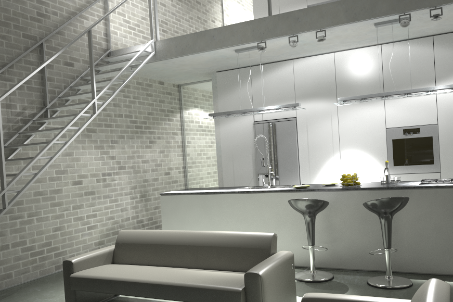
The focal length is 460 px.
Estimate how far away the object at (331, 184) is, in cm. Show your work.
Opposite edges: (323, 184), (337, 184)
Real size ≈ 18.2 cm
Apparent size = 337 - 323 = 14 px
Distance from the camera = focal length * real size / apparent size = 460 * 18.2 / 14 = 598.0 cm
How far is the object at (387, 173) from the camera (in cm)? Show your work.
Opposite edges: (385, 161), (388, 184)
Real size ≈ 28.9 cm
Apparent size = sqrt((388 - 385)^2 + (184 - 161)^2) = 23 px
Distance from the camera = focal length * real size / apparent size = 460 * 28.9 / 23 = 578.0 cm
